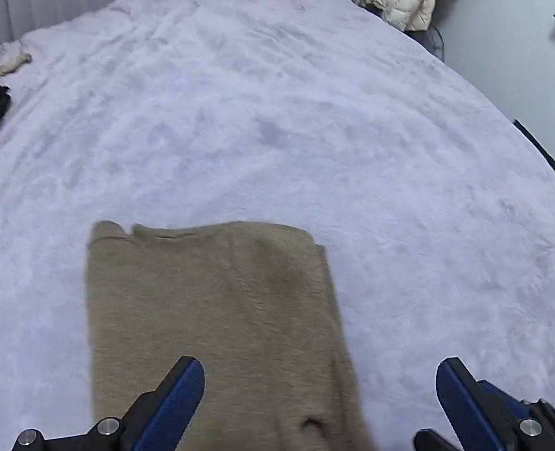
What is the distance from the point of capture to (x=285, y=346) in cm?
25.2

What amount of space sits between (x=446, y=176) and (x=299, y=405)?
0.352 m

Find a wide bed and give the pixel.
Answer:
(265, 125)

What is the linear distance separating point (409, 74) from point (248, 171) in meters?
0.463

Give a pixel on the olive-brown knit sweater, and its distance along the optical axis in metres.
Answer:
[223, 364], 0.242 metres

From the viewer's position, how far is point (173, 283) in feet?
0.937

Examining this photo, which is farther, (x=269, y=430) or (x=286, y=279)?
(x=286, y=279)

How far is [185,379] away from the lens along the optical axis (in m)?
0.099

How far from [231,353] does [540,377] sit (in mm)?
319

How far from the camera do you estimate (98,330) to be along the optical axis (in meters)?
0.254

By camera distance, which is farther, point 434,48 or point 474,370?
point 434,48

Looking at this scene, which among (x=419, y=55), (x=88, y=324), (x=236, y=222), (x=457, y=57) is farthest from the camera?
(x=457, y=57)

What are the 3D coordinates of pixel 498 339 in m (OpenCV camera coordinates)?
(0.224, 0.111, 0.256)

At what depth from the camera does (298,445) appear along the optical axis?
0.662 feet

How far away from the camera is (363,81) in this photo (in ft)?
1.791

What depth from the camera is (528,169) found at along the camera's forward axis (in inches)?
16.43

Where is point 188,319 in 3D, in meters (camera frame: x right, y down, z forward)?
(-0.080, 0.080, 0.266)

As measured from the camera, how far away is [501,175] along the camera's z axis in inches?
16.03

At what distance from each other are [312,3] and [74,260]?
106.2cm
